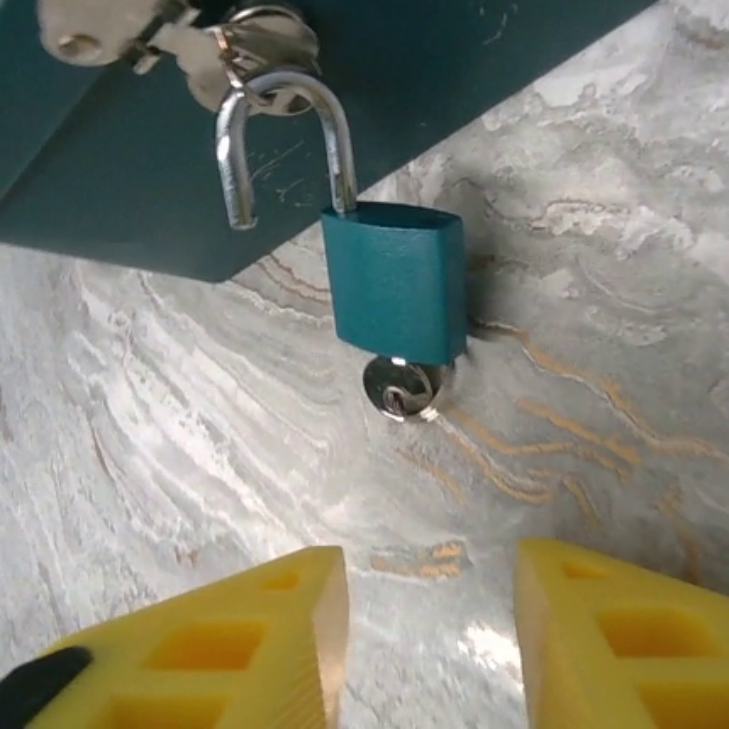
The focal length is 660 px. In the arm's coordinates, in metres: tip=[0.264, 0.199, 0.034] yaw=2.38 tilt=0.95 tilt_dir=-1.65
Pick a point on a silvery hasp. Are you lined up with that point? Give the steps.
Silvery hasp: pixel (107, 9)
Going straight down, the gripper lands at: (510, 560)
Gap right in the picture ≈ -0.009 m
Gap up in the picture ≈ 0.070 m
Picture right, in the arm's axes = (cos(yaw), sin(yaw)) = (cos(2.38), sin(2.38)) = (-0.724, 0.690)
Picture up, in the arm's axes = (-sin(yaw), cos(yaw)) = (-0.690, -0.724)
Move = gap right × picture right + gap up × picture up = -0.009 × (-0.724, 0.690) + 0.070 × (-0.690, -0.724) = (-0.042, -0.057) m
Goal = tip + move = (0.264, 0.199) + (-0.042, -0.057) = (0.222, 0.142) m
Distance to move = √((-0.042)² + (-0.057)²) = 0.071 m
Lined up (within 0.02 m)? 0.071 ≥ 0.02, so no
